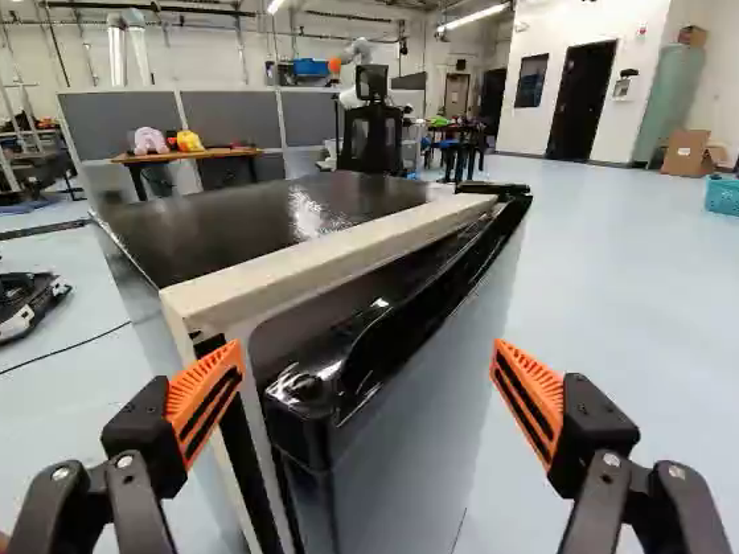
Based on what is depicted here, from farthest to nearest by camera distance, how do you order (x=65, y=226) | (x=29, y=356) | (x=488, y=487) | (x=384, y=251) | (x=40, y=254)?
(x=65, y=226), (x=40, y=254), (x=29, y=356), (x=488, y=487), (x=384, y=251)

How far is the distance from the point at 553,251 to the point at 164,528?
2653 mm

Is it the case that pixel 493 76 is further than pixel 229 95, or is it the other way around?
pixel 493 76

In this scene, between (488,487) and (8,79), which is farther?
(8,79)

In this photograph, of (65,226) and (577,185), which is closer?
(65,226)

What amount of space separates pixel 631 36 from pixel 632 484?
7.149 m

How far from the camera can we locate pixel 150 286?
22.5 cm

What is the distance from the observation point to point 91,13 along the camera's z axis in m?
4.254

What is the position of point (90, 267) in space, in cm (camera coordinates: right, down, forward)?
(-194.0, -6.5, 214.4)

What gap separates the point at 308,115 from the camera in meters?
3.132

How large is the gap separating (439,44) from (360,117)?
677.3 cm

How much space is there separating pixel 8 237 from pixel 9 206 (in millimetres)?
1091

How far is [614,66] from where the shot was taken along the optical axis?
5066 mm

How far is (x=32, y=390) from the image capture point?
3.772 ft

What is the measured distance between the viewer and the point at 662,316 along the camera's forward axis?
1.578m

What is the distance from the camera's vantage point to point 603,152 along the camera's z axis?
5496 mm

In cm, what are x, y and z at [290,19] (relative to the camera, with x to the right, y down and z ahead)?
(-154.7, -502.4, 607.0)

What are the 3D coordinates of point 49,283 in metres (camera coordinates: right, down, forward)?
(-1.788, 0.037, 1.706)

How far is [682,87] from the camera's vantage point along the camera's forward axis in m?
4.623

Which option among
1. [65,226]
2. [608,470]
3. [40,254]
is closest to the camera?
[608,470]

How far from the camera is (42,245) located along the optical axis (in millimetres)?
2573

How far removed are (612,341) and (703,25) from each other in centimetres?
606.1

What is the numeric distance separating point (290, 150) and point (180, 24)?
467.6 cm
